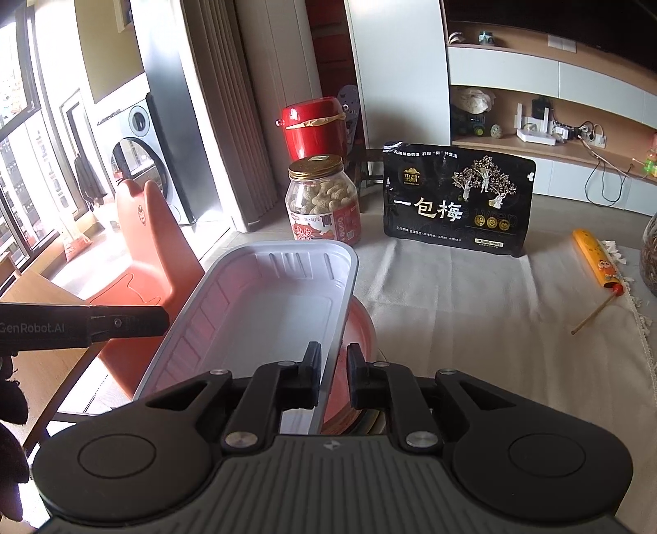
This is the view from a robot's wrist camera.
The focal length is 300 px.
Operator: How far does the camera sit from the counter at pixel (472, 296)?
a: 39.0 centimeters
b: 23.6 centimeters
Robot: a
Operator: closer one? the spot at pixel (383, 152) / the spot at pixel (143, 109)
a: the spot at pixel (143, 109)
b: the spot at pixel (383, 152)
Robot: b
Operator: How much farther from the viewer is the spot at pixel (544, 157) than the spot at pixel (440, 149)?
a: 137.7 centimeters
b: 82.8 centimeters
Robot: b
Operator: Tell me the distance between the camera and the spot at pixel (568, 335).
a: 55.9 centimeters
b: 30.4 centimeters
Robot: b
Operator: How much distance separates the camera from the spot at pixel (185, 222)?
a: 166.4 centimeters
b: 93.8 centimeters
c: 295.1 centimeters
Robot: a
